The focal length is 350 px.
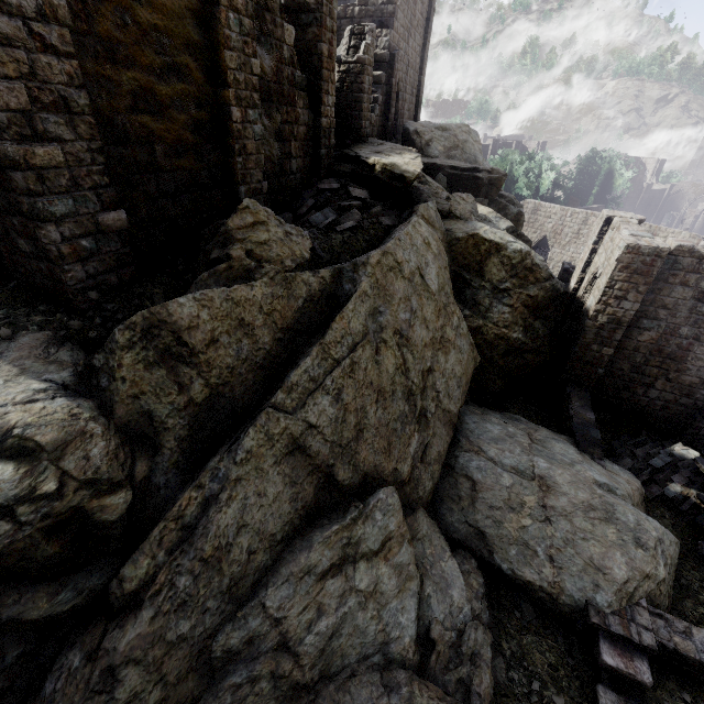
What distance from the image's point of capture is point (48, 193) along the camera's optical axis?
5047mm

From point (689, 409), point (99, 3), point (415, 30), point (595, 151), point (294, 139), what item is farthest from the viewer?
point (595, 151)

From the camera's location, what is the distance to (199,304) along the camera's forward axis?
572cm

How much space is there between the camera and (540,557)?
870cm

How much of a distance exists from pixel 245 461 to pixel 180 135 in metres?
6.64

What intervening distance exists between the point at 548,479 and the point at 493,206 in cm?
1791

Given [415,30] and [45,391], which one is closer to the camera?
[45,391]

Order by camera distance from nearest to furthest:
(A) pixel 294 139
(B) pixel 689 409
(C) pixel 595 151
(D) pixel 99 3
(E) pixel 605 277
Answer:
(D) pixel 99 3, (A) pixel 294 139, (E) pixel 605 277, (B) pixel 689 409, (C) pixel 595 151

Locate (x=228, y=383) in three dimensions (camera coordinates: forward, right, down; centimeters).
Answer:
(616, -217, 55)

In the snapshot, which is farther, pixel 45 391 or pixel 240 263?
pixel 240 263

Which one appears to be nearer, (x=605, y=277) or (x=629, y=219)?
(x=605, y=277)

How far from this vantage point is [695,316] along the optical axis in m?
12.6

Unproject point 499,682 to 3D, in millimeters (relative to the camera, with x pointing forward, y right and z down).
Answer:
(7227, 3037, 6786)

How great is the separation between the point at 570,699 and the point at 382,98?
24.2 m

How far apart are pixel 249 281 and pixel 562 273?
2155 cm

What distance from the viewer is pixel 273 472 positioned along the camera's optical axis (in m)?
5.82

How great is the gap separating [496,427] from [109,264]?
11.5 metres

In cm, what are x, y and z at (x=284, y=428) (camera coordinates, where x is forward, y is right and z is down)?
(607, -117, 132)

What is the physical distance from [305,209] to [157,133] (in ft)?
17.8

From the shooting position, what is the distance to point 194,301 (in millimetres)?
5672

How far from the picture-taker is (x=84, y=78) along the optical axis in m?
5.39

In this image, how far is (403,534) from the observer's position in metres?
7.33

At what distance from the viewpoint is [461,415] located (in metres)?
12.1
